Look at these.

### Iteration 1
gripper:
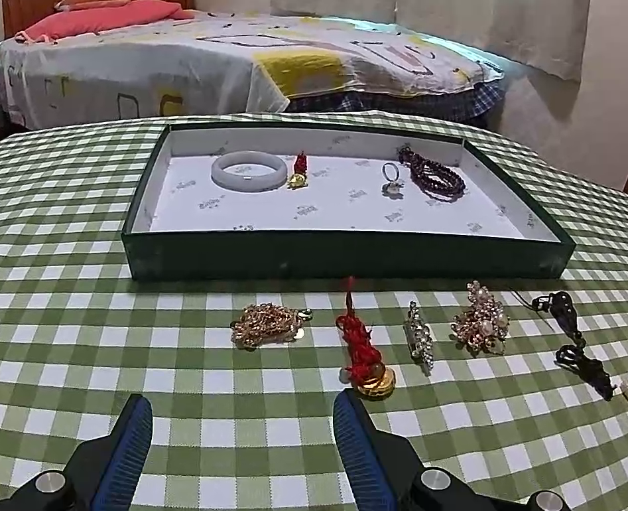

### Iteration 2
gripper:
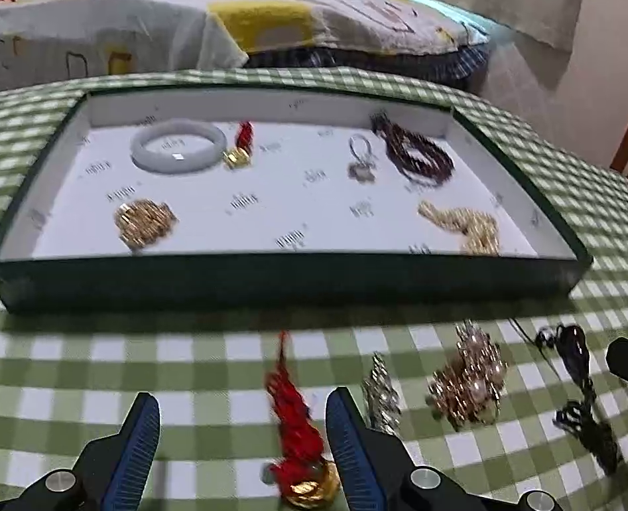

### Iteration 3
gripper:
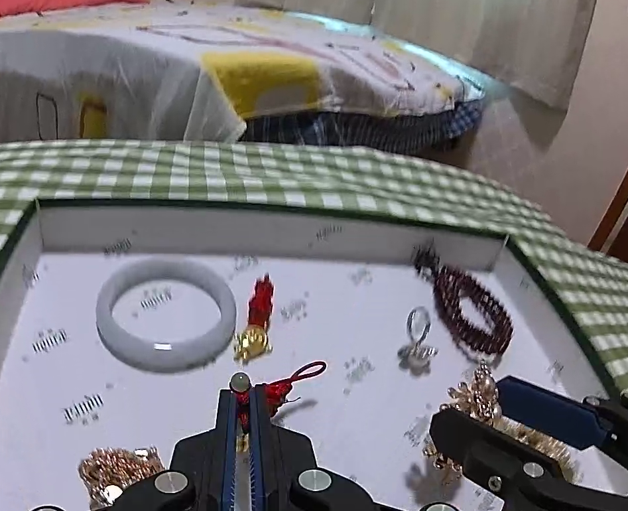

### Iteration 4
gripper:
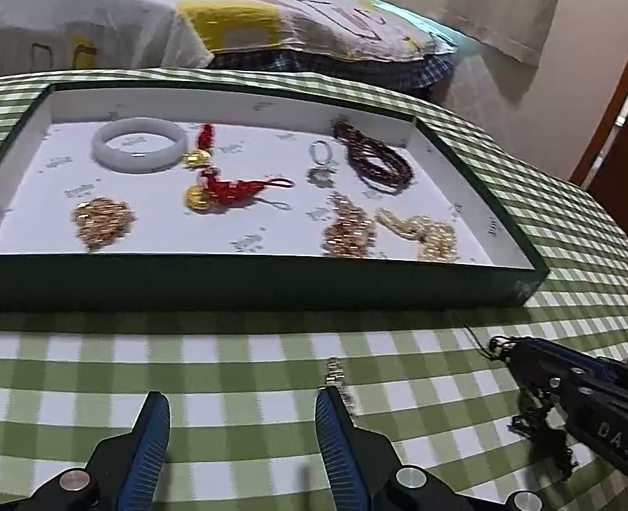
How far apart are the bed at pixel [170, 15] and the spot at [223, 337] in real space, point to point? 51.1 cm
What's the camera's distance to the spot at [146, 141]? 27.6 cm
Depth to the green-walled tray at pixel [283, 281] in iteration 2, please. 17.2 cm
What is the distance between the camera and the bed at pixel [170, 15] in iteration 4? 47.7 cm
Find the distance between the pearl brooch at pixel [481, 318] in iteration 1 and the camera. 22.8 cm
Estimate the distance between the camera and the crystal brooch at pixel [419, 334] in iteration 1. 21.6 cm
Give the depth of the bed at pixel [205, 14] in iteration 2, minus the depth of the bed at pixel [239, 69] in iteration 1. -13.8 cm
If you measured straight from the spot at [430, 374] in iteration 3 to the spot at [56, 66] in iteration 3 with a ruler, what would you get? 73.4 cm
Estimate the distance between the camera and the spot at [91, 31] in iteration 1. 159.5 cm
